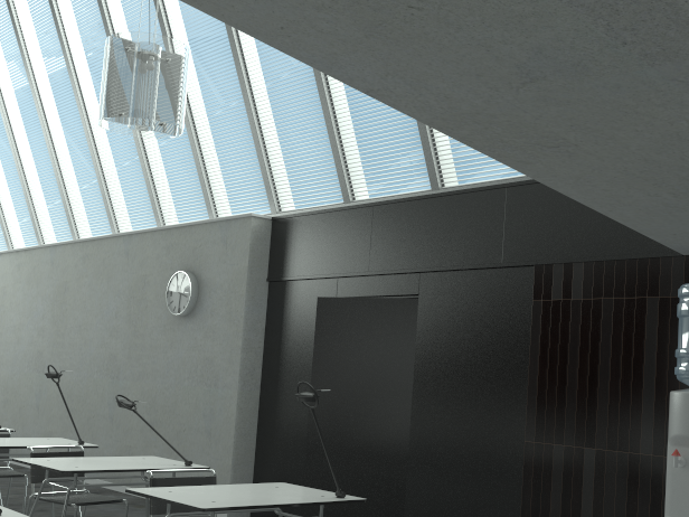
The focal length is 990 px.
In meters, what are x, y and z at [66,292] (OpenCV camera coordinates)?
(-3.03, 0.38, 11.13)

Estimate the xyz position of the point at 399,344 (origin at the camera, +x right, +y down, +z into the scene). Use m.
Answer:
(0.40, 0.61, 7.08)

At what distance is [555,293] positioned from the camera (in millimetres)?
5988

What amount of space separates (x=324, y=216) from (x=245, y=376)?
1.51 meters

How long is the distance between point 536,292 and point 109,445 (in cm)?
541

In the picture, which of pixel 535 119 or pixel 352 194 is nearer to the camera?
pixel 535 119

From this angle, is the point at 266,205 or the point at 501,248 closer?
the point at 501,248

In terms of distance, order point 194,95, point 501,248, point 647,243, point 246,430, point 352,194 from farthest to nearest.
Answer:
point 194,95
point 246,430
point 352,194
point 501,248
point 647,243

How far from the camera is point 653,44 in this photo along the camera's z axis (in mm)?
3097

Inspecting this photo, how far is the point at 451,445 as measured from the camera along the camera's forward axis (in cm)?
653

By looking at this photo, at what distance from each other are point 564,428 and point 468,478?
0.88m

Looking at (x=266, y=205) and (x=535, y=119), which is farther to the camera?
(x=266, y=205)

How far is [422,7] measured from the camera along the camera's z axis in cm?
318

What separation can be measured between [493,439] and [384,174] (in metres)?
2.21

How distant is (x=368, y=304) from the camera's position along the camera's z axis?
7263 millimetres

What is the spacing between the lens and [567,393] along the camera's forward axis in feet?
19.1

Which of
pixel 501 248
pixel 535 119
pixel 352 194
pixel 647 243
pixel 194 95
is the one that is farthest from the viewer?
pixel 194 95

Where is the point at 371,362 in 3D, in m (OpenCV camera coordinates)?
(0.20, 0.75, 7.18)

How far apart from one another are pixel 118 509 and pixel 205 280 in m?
2.08

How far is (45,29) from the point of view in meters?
11.0

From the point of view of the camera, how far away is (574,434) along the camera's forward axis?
5.73m

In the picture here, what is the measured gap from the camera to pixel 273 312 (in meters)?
8.36

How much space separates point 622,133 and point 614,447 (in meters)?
2.32
